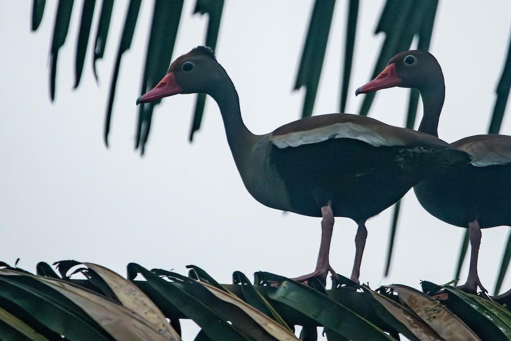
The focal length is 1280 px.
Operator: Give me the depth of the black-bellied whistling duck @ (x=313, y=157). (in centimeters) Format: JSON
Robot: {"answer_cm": 149.7}
